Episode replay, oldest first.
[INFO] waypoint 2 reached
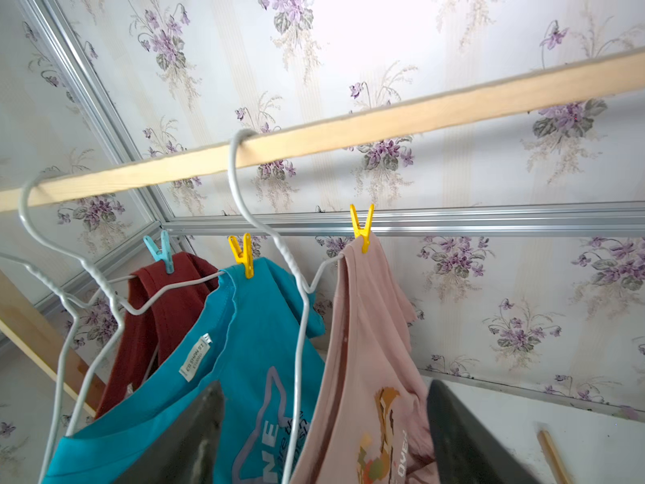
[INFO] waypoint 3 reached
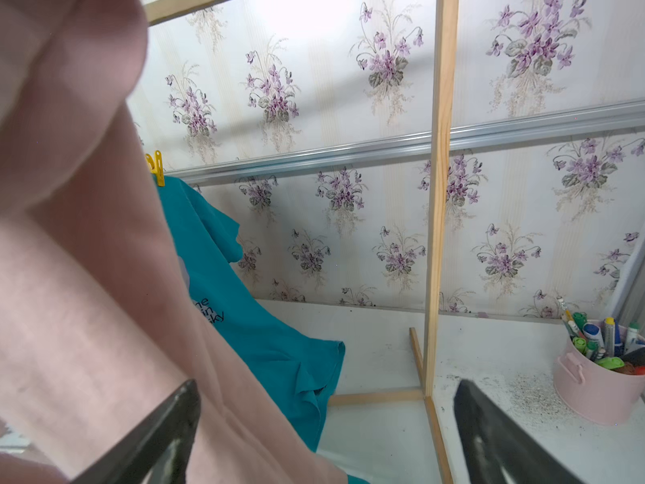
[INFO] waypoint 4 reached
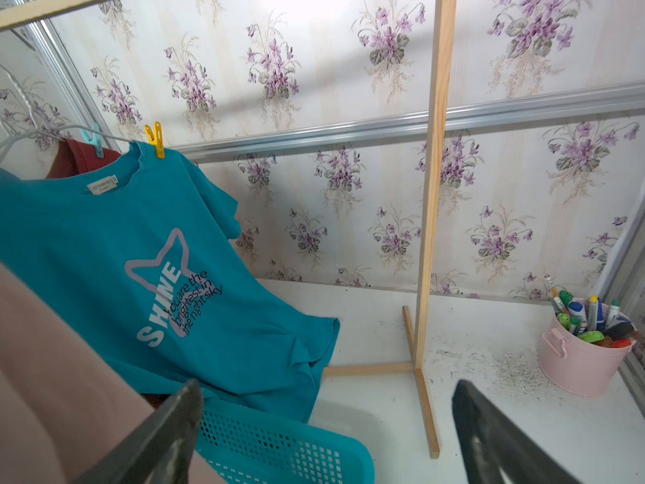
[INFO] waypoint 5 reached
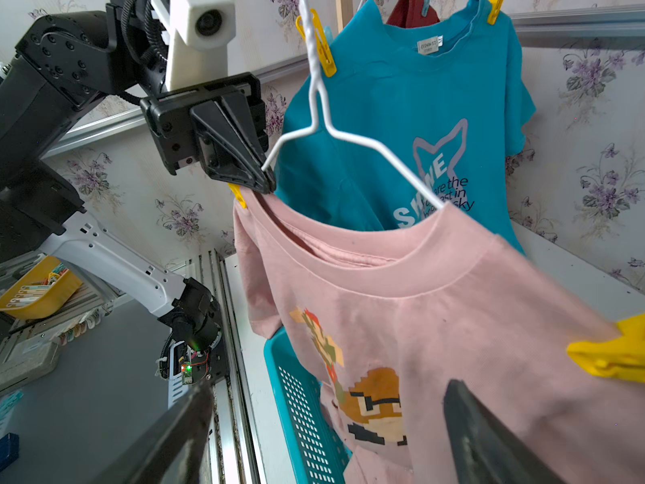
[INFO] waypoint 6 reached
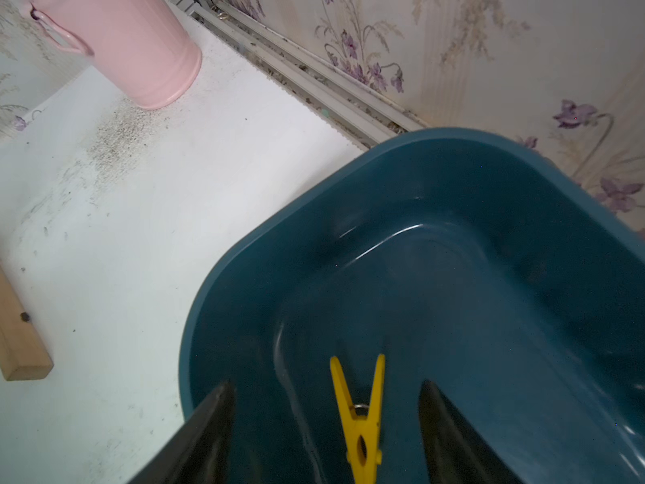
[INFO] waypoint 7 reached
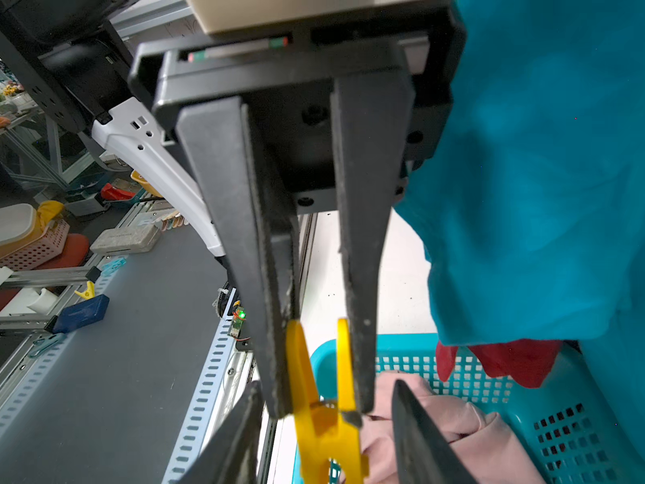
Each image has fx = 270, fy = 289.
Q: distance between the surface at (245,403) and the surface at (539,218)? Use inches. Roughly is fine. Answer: 5
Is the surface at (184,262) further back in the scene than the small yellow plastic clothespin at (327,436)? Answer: Yes
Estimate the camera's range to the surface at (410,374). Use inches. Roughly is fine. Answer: 11
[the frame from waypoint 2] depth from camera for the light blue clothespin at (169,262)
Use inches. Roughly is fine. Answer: 14
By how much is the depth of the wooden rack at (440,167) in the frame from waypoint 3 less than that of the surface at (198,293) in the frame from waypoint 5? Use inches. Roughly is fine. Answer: 9
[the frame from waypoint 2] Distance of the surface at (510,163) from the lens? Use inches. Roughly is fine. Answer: 15
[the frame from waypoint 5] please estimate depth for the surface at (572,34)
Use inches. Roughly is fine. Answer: 17
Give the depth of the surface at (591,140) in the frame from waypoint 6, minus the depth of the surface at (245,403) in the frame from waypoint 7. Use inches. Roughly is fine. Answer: 3
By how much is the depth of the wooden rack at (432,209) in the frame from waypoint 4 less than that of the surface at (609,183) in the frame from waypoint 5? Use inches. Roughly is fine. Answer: 6
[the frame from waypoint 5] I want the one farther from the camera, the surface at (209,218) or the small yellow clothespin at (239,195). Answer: surface at (209,218)
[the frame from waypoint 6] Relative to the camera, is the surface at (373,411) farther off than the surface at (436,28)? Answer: No
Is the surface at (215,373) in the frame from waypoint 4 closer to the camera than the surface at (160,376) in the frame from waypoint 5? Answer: Yes
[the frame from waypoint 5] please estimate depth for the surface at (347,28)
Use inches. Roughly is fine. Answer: 11
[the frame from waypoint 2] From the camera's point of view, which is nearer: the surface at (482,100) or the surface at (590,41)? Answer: surface at (482,100)
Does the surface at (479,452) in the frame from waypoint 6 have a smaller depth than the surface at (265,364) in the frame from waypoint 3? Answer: Yes
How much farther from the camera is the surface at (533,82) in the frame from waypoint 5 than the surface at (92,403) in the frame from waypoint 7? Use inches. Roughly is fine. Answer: 4
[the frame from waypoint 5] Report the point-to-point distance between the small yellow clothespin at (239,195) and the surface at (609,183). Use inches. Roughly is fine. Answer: 26
